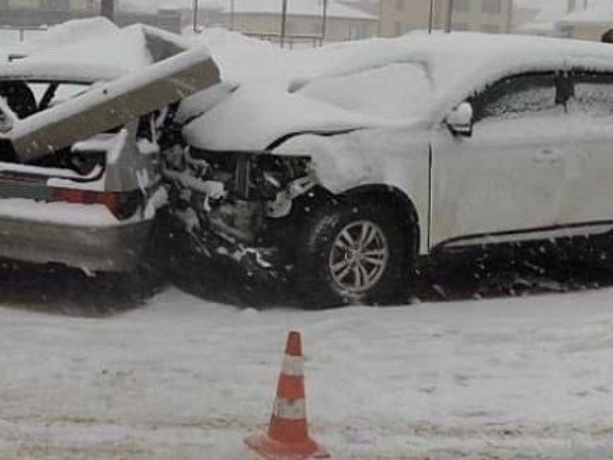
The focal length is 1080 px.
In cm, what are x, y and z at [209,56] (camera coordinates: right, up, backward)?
(-59, 107, -666)

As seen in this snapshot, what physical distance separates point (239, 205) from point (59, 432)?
219 centimetres

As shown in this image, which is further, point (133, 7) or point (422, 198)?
point (133, 7)

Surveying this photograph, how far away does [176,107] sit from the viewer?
23.6 ft

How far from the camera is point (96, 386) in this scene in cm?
519

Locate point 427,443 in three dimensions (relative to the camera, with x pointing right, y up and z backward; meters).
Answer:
(0.51, -0.89, -4.54)

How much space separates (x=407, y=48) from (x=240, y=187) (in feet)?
5.92

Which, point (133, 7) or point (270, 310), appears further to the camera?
point (133, 7)

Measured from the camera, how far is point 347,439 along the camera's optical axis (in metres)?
4.57

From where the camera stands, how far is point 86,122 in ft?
20.9

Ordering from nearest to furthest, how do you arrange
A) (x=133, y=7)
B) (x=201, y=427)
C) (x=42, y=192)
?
(x=201, y=427) → (x=42, y=192) → (x=133, y=7)

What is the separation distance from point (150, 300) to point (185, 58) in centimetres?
151

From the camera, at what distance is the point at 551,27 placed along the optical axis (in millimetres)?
60708

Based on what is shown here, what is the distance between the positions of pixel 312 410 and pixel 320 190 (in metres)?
1.81

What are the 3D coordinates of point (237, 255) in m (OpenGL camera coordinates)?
(-0.40, -0.15, -6.47)

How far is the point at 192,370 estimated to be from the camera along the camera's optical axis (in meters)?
5.44

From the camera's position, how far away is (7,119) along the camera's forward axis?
6.74 m

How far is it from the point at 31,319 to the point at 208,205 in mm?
1193

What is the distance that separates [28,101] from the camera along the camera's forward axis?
7784 millimetres

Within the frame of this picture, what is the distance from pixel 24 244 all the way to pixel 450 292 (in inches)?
108

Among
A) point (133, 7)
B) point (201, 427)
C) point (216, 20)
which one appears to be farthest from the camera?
point (133, 7)

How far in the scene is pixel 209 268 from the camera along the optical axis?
23.4 ft

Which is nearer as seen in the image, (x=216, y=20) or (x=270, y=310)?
(x=270, y=310)
